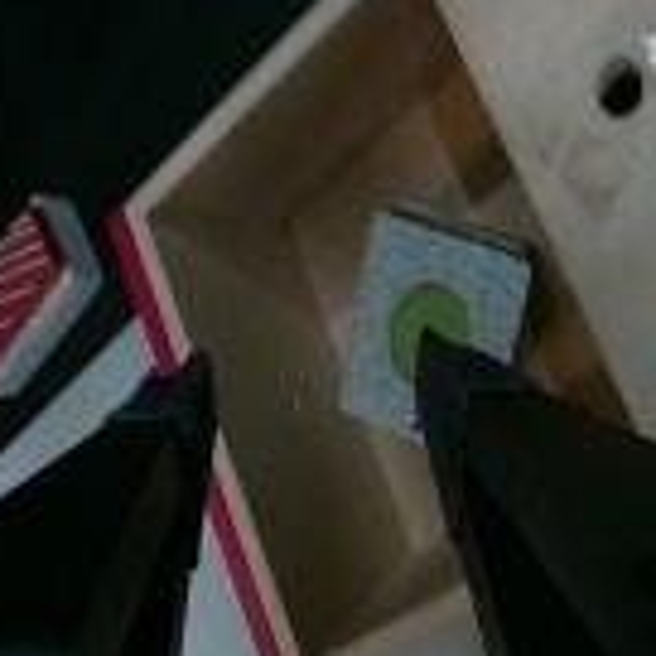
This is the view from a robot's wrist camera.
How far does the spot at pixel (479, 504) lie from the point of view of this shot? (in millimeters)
124
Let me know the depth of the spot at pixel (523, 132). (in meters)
0.164
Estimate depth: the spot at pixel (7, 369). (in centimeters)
35.3
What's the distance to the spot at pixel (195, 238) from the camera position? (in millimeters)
243
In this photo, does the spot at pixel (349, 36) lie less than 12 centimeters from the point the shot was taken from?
No
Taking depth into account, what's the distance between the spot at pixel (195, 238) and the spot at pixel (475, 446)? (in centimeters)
14.7
